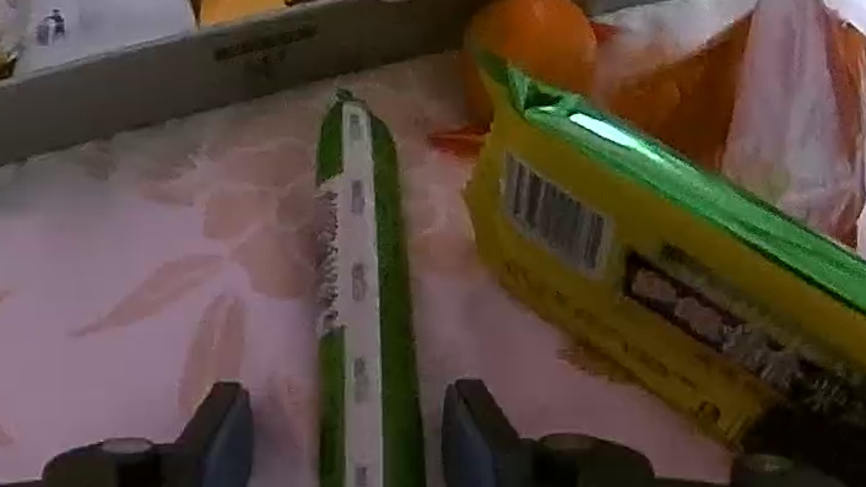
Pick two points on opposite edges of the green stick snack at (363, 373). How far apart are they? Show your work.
True size ≈ 1.7 cm
Edge pixels: (320, 374), (419, 373)
Size in pixels = sqrt((419 - 320)^2 + (374 - 373)^2) = 99 px
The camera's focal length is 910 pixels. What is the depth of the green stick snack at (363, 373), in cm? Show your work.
Distance = focal length * true size / size in pixels = 910 * 1.7 / 99 = 15.6 cm
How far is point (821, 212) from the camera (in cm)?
14.2
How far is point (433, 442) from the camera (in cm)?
15.2
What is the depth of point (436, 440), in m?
0.152
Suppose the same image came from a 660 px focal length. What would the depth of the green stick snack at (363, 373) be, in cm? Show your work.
Distance = focal length * true size / size in pixels = 660 * 1.7 / 99 = 11.3 cm
